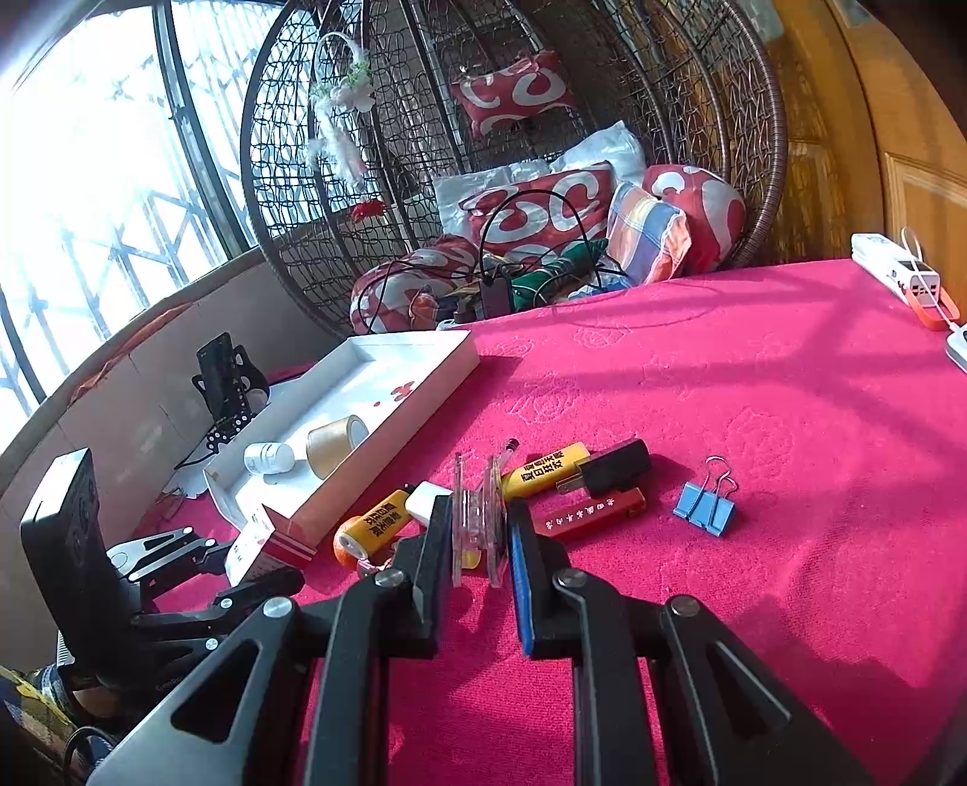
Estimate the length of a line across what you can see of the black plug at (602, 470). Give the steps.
Actual span: about 2.3 cm
Endpoints: (596, 455), (612, 492)
Span in pixels = sqrt((612 - 596)^2 + (492 - 455)^2) = 40 px
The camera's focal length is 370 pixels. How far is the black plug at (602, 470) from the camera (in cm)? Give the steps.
Distance = focal length * actual span / span in pixels = 370 * 2.3 / 40 = 21.3 cm
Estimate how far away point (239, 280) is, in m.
0.687
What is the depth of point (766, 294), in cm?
30.7
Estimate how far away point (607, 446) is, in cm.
25.1
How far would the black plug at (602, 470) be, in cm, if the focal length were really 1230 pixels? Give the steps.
Distance = focal length * actual span / span in pixels = 1230 * 2.3 / 40 = 70.7 cm
